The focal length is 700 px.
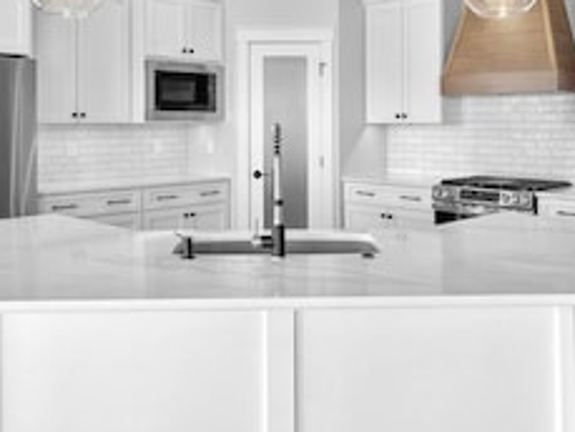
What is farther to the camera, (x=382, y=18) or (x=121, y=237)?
(x=382, y=18)

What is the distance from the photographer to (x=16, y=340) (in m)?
2.16

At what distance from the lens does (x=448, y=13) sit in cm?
549

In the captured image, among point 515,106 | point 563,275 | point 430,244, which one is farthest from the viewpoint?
point 515,106

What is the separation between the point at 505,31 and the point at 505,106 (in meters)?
0.71

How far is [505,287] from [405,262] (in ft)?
1.32

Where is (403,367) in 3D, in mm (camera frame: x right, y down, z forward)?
(348, 438, 2194)

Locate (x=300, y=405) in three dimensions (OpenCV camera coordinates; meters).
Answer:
(0.04, 0.55, 2.20)

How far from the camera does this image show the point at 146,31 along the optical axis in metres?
5.24

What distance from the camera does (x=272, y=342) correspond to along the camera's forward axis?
7.02ft

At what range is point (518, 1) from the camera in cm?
260

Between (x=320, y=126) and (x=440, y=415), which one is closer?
(x=440, y=415)

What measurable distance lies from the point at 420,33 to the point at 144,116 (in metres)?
2.32

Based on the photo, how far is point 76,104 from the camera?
503cm

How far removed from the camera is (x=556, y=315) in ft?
7.00

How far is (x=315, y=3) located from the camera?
566cm

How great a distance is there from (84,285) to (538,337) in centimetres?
135

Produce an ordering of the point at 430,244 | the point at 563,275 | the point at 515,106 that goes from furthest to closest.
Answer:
the point at 515,106 > the point at 430,244 > the point at 563,275

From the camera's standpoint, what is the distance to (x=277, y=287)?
209cm

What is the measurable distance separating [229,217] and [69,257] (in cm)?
339

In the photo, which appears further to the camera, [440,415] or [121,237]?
[121,237]

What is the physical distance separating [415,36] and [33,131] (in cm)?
306

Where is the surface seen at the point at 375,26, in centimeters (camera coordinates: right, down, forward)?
(76, -165, 583)
